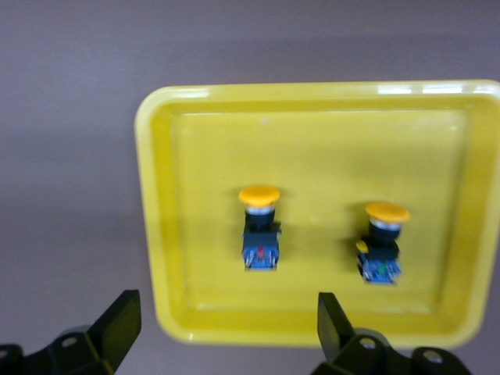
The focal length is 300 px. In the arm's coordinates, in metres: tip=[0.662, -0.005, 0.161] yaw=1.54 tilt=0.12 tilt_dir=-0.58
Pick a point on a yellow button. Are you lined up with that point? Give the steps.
Yellow button: at (262, 195)
Spot straight below the gripper: (247, 222)
Offset right in the image ≈ 0.015 m
Offset up in the image ≈ 0.024 m
Image right, in the arm's axes = (cos(yaw), sin(yaw)) = (cos(1.54), sin(1.54)) = (0.031, 1.000)
Image up, in the arm's axes = (-sin(yaw), cos(yaw)) = (-1.000, 0.031)
Move = offset right × image right + offset up × image up = 0.015 × (0.031, 1.000) + 0.024 × (-1.000, 0.031) = (-0.024, 0.016) m
Goal = tip + move = (0.662, -0.005) + (-0.024, 0.016) = (0.638, 0.011) m
Distance to move = √((-0.024)² + 0.016²) = 0.029 m
Lined up (within 0.02 m)? 0.029 ≥ 0.02, so no
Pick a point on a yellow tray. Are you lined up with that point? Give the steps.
Yellow tray: at (339, 146)
Spot straight below the gripper: (247, 222)
Offset right in the image ≈ 0.089 m
Offset up in the image ≈ 0.069 m
Image right, in the arm's axes = (cos(yaw), sin(yaw)) = (cos(1.54), sin(1.54)) = (0.031, 1.000)
Image up, in the arm's axes = (-sin(yaw), cos(yaw)) = (-1.000, 0.031)
Move = offset right × image right + offset up × image up = 0.089 × (0.031, 1.000) + 0.069 × (-1.000, 0.031) = (-0.066, 0.091) m
Goal = tip + move = (0.662, -0.005) + (-0.066, 0.091) = (0.596, 0.086) m
Distance to move = √((-0.066)² + 0.091²) = 0.112 m
Lined up (within 0.02 m)? 0.112 ≥ 0.02, so no
